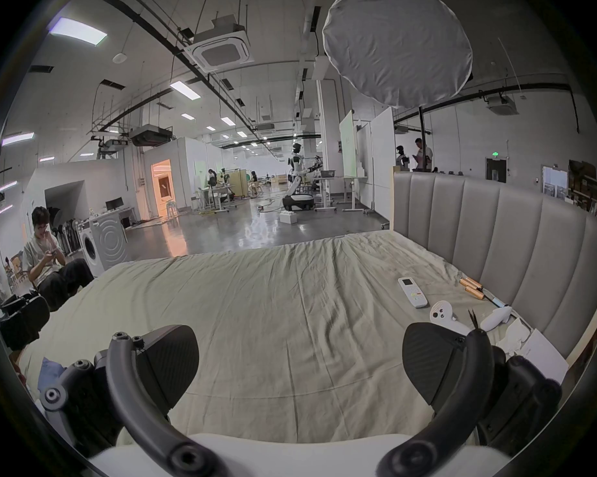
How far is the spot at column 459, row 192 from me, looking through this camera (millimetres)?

483 millimetres

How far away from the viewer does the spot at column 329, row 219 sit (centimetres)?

326 centimetres

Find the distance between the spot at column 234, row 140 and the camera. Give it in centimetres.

649 centimetres

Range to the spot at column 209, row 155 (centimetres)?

631 centimetres

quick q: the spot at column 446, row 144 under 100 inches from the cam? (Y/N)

N

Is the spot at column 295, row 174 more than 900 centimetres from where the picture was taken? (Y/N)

N

